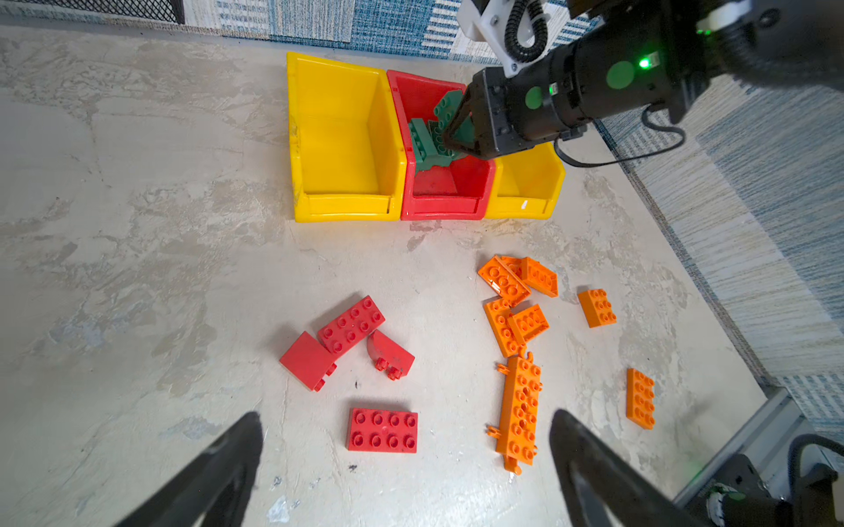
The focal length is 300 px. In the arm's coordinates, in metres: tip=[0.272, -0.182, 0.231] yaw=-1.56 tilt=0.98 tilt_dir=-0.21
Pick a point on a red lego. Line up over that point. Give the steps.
Red lego: at (382, 431)
Going straight down, the gripper lands at: (330, 422)
Error right in the picture ≈ 0.045 m
Error up in the picture ≈ -0.006 m
Picture right, in the arm's axes = (cos(yaw), sin(yaw)) = (cos(-1.56), sin(-1.56)) = (0.011, -1.000)
Picture up, in the arm's axes = (-sin(yaw), cos(yaw)) = (1.000, 0.011)
Move = error right × picture right + error up × picture up = 0.045 × (0.011, -1.000) + (-0.006) × (1.000, 0.011) = (-0.006, -0.045) m
Goal = tip + move = (0.272, -0.182) + (-0.006, -0.045) = (0.266, -0.227) m
Length of the move = √((-0.006)² + (-0.045)²) = 0.045 m
Lined up before the move (within 0.02 m)? 0.045 ≥ 0.02, so no
